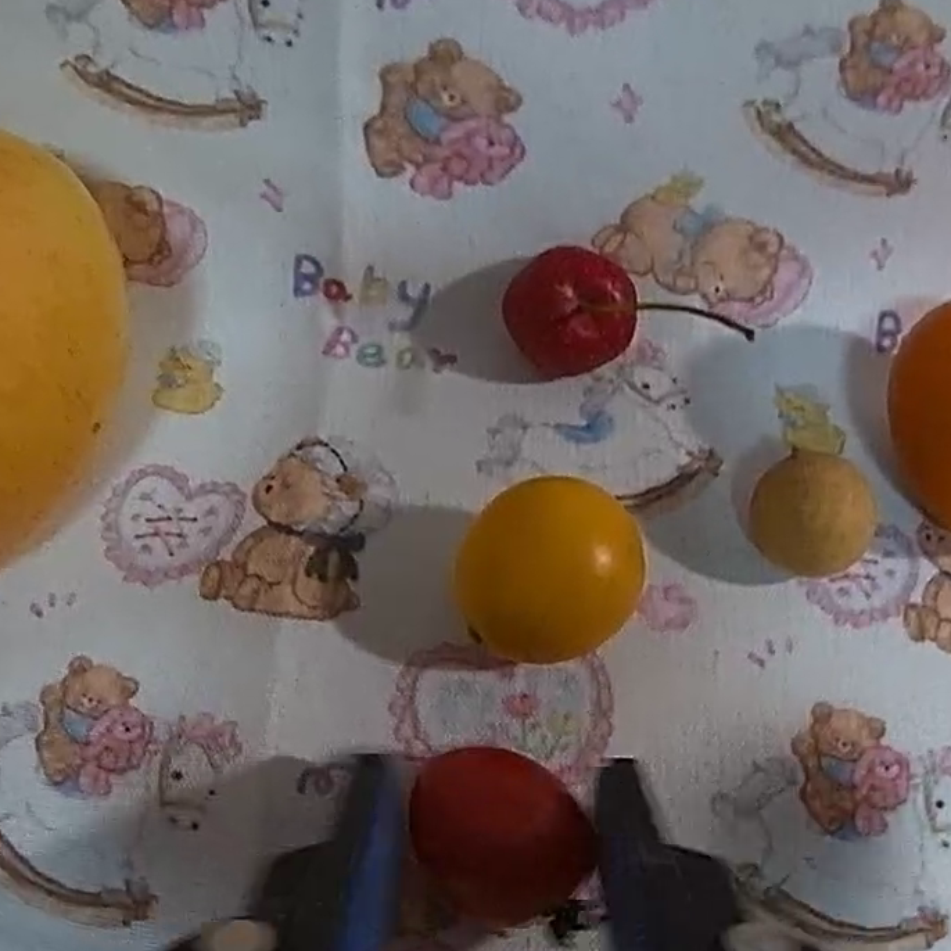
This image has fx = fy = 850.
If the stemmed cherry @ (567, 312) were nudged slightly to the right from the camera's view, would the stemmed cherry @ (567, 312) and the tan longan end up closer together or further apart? closer together
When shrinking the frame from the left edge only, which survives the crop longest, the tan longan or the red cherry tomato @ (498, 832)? the tan longan
